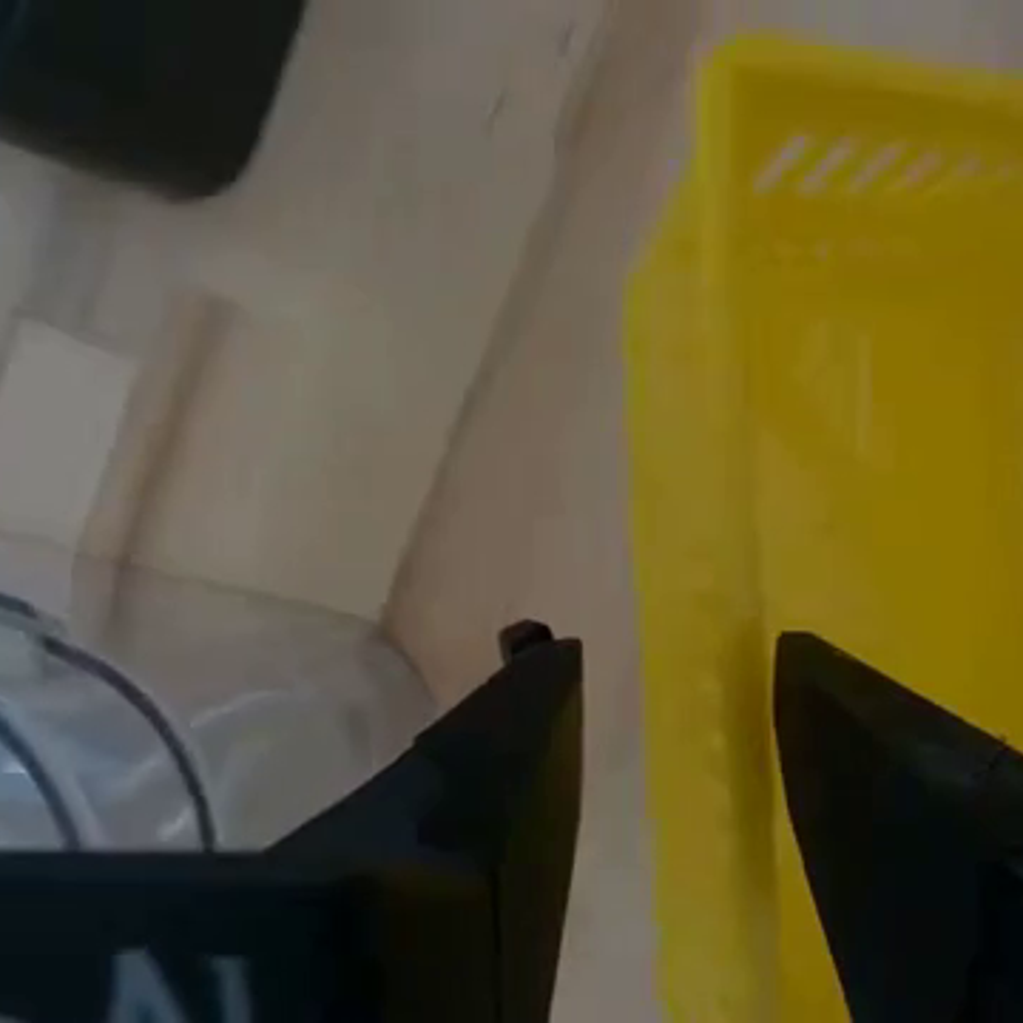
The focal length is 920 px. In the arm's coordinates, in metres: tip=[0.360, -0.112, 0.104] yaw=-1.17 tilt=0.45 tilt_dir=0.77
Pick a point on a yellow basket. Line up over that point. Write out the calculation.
Yellow basket: pixel (1013, 370)
Where the gripper would land: (733, 627)
Gap right in the picture: about 0.063 m
Gap up in the picture: about 0.057 m
Picture right, in the arm's axes = (cos(yaw), sin(yaw)) = (cos(-1.17), sin(-1.17)) = (0.390, -0.921)
Picture up, in the arm's axes = (-sin(yaw), cos(yaw)) = (0.921, 0.390)
Move = gap right * picture right + gap up * picture up = 0.063 * (0.390, -0.921) + 0.057 * (0.921, 0.390) = (0.077, -0.036) m
Target = tip + move = (0.360, -0.112) + (0.077, -0.036) = (0.437, -0.148) m
Length of the move = sqrt(0.077^2 + (-0.036)^2) = 0.085 m
Already lined up (within 0.02 m)? 0.085 >= 0.02, so no
